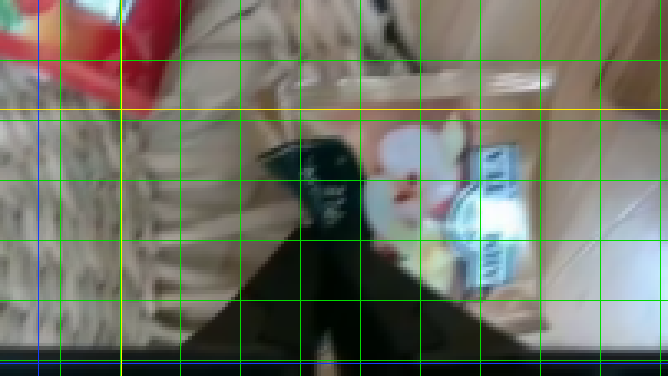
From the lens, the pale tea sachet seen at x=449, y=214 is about 4.4 inches away.
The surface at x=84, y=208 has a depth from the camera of 4.2 inches.
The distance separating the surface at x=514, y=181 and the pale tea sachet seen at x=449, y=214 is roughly 0.7 inches.
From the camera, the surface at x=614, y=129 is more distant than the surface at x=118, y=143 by 1.0 inches.
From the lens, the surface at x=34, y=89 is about 3.9 inches away.
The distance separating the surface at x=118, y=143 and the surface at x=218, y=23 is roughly 1.3 inches.
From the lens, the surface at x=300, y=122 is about 4.1 inches away.
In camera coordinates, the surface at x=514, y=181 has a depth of 4.6 inches.
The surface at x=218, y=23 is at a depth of 4.0 inches.
